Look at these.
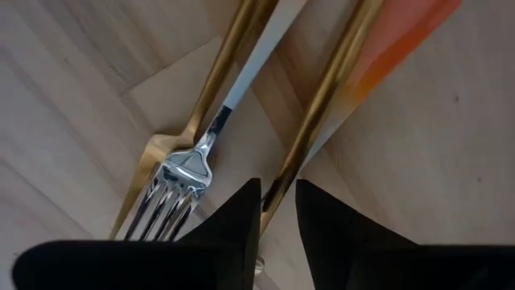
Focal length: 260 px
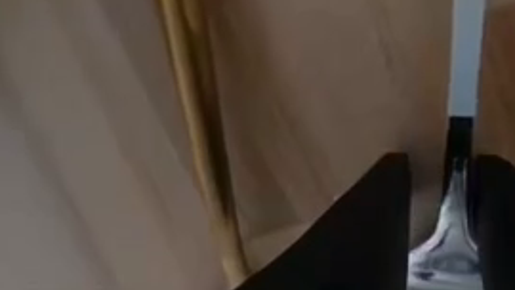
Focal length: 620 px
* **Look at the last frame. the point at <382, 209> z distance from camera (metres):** 0.081
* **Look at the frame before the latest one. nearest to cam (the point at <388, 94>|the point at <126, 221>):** point at <388, 94>
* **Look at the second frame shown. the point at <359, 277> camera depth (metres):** 0.064
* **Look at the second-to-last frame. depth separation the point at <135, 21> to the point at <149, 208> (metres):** 0.031
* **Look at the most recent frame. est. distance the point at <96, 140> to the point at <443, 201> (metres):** 0.063
